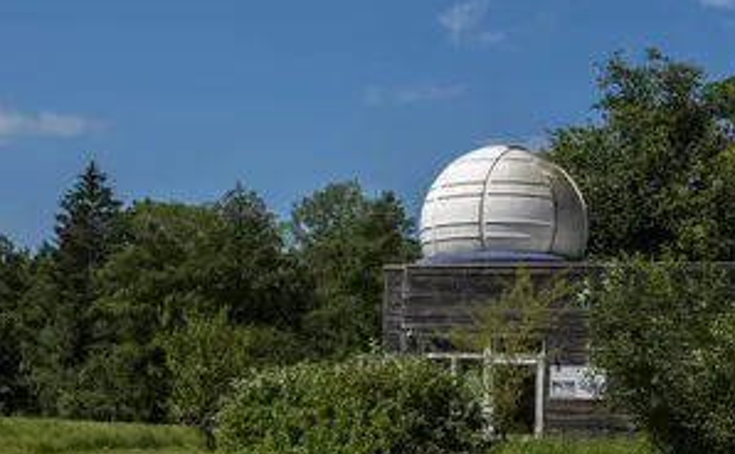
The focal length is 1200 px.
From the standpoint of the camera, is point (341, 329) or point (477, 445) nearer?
point (477, 445)

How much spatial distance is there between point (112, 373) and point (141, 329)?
2.27m

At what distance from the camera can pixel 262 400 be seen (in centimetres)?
2172

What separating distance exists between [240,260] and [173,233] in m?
6.86

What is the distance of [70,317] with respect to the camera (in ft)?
199

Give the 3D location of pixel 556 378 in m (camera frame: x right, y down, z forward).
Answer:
(3.98, 3.20, 25.22)

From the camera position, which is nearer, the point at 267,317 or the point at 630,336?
the point at 630,336

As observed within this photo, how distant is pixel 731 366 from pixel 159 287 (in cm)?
3850

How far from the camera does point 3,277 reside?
231 feet

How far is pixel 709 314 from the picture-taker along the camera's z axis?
1695 cm

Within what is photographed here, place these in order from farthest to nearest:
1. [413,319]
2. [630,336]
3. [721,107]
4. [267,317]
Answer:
[267,317] → [721,107] → [413,319] → [630,336]

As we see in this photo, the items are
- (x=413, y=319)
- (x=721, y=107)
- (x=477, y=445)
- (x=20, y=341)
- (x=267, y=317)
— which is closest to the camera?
(x=477, y=445)

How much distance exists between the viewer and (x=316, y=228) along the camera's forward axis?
7260 centimetres

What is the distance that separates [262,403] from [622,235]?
64.5 ft

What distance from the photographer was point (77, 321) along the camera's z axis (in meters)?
60.8

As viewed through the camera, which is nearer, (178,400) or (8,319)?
(178,400)

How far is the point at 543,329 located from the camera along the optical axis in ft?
83.1

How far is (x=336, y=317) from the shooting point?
181 feet

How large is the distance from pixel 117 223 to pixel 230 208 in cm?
986

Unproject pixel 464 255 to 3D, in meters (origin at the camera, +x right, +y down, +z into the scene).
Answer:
(2.44, 0.71, 30.02)

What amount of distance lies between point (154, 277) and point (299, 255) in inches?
714

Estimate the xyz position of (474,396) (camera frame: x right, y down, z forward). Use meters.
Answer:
(1.88, 2.95, 20.92)

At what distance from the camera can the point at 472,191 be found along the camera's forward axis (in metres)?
30.2
